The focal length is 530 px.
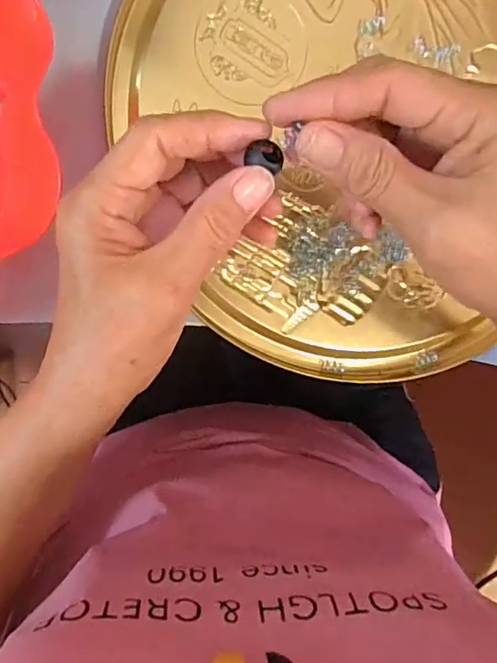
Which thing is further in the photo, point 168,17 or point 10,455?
point 168,17

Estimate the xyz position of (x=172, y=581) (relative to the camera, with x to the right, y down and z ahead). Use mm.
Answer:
(-34, 110, 238)

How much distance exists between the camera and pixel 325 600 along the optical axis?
0.230 m

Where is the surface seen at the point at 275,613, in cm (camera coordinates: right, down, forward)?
(1.1, 11.6, 22.4)

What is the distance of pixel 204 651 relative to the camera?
0.666 ft

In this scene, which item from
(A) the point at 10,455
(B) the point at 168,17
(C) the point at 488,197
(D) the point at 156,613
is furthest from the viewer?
(B) the point at 168,17

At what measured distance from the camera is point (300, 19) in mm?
300

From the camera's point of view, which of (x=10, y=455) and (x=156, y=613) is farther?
(x=10, y=455)

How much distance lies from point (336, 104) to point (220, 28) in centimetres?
13.9

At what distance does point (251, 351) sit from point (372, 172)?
151mm

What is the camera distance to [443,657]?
20.4cm

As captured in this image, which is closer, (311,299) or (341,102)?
(341,102)

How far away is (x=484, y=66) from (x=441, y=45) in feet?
0.098

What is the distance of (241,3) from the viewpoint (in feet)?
0.967

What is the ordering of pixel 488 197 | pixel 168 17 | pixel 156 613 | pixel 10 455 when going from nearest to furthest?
pixel 488 197 → pixel 156 613 → pixel 10 455 → pixel 168 17

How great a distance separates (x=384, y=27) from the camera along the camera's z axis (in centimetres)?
30.6

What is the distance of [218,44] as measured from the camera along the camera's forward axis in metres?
0.295

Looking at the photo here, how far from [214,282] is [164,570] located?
15.3 cm

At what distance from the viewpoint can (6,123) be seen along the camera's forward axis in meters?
0.264

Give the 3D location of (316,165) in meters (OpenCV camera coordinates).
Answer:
(0.026, -0.064, 0.203)

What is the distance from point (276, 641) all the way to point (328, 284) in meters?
0.188

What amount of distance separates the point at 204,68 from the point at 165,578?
0.265 m

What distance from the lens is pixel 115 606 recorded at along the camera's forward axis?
0.219m
